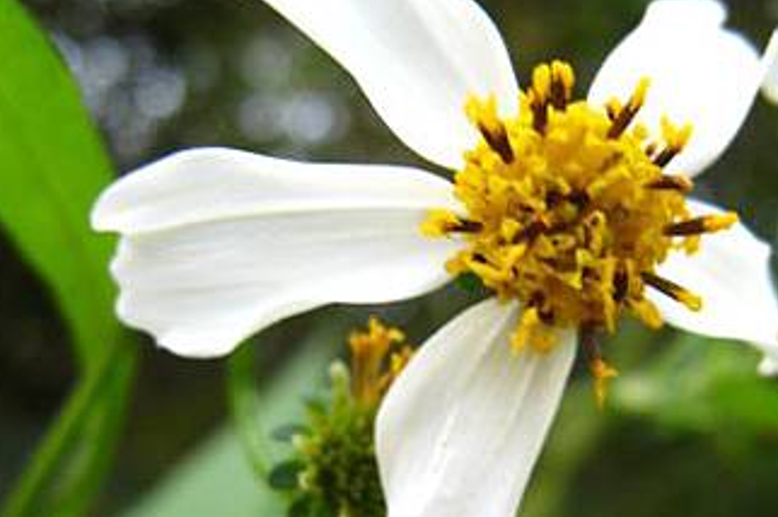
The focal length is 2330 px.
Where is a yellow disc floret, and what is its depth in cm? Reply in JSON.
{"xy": [571, 211], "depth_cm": 10.5}
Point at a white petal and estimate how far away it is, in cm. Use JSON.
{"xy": [264, 242], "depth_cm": 9.7}
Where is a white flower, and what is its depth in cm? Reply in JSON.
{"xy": [486, 218], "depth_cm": 10.2}
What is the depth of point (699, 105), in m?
0.11
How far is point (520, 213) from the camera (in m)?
0.10
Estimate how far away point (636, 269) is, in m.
0.10
